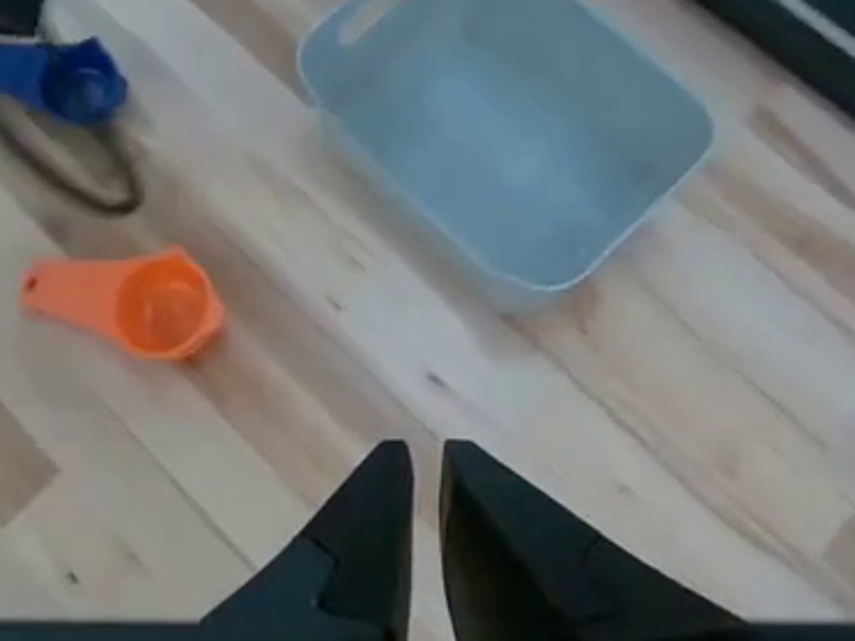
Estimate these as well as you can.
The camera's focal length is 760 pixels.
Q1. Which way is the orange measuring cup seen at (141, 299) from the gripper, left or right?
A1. left

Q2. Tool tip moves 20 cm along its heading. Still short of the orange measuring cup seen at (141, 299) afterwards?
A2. yes

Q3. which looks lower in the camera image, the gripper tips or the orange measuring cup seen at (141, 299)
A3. the gripper tips

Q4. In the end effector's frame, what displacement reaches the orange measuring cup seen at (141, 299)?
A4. 13.9 cm to the left, then 7.3 cm down, then 32.8 cm forward

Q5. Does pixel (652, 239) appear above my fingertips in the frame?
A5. yes

